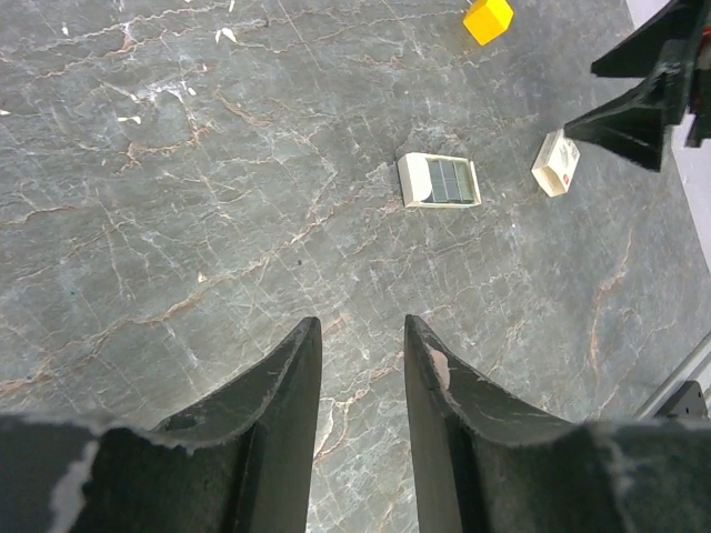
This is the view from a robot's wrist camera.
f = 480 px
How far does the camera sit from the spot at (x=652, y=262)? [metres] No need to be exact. 0.50 metres
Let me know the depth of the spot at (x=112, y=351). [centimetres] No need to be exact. 19 centimetres
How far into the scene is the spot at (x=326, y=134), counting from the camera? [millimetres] 272 millimetres
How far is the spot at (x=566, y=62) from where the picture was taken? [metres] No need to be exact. 0.47 metres
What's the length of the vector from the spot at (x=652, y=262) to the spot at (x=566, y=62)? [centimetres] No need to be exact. 23 centimetres
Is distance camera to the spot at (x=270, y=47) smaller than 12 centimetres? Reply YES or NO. NO
